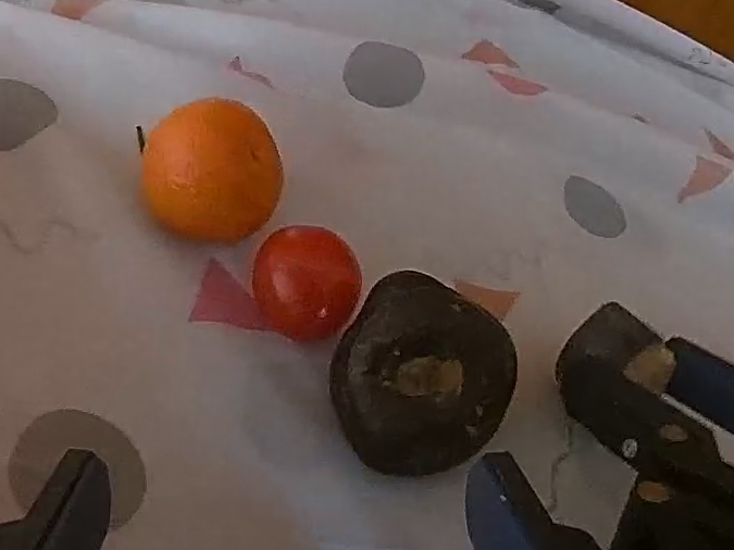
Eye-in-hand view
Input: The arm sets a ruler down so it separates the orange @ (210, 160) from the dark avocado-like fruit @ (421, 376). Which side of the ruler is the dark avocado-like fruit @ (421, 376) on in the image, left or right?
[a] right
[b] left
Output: a
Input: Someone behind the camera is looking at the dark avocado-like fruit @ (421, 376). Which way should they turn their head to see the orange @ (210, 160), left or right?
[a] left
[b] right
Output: a
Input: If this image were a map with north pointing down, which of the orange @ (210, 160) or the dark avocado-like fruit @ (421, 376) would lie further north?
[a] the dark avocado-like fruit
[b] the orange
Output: a
